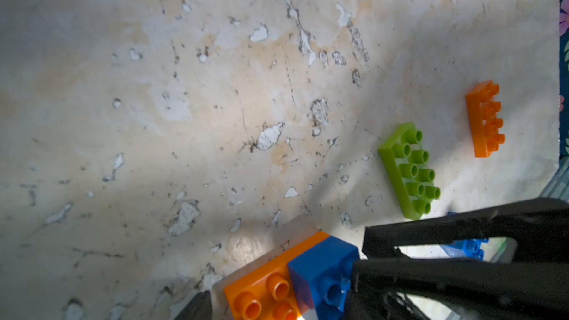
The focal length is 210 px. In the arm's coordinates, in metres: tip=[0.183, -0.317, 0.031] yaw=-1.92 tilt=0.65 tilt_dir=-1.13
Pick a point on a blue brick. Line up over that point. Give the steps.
Blue brick: at (322, 270)
Spot straight below the gripper: (272, 293)
Offset right in the picture: about 0.019 m
Offset up in the picture: about 0.012 m
Picture right, in the arm's axes = (cos(yaw), sin(yaw)) = (cos(-1.92), sin(-1.92)) = (-0.342, -0.940)
Picture up, in the arm's axes = (-sin(yaw), cos(yaw)) = (0.940, -0.342)
Move = offset right * picture right + offset up * picture up = 0.019 * (-0.342, -0.940) + 0.012 * (0.940, -0.342) = (0.005, -0.022) m
New position = tip + move = (0.183, -0.317) + (0.005, -0.022) = (0.188, -0.339) m
Distance to move = sqrt(0.005^2 + (-0.022)^2) = 0.023 m
Lined up before the move (within 0.02 m)? 0.023 >= 0.02, so no
